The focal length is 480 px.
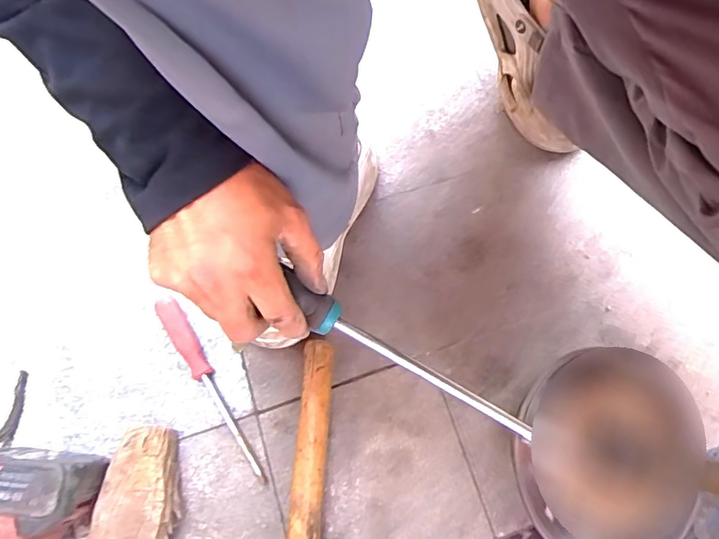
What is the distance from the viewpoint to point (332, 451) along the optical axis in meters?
0.52

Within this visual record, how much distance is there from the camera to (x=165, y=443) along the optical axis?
19.72 inches

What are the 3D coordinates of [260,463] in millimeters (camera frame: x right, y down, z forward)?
(-103, 206, 520)

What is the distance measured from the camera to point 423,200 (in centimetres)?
61.0

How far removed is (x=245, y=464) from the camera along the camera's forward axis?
20.48 inches

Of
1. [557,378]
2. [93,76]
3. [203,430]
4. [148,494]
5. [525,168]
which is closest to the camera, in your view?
[93,76]

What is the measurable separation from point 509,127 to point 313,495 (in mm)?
507

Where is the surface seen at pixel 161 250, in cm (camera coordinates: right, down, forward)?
(-12.1, -1.2, 30.6)

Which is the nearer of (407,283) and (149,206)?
(149,206)

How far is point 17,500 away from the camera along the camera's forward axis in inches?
17.69

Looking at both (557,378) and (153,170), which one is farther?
(557,378)

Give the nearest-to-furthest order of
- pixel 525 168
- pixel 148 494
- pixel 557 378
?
pixel 557 378, pixel 148 494, pixel 525 168

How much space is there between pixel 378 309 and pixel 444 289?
3.24 inches

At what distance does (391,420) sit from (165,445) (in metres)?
0.23

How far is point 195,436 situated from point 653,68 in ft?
1.77

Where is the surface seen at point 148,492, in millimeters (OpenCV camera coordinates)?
(-201, 215, 480)

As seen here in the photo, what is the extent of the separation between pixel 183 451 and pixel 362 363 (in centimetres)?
20.9

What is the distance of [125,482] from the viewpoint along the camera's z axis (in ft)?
1.58

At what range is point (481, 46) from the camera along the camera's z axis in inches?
26.03

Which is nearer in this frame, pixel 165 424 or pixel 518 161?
pixel 165 424

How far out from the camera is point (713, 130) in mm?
312

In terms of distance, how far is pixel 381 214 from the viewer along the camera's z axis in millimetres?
605

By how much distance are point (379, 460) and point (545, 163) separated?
16.65 inches
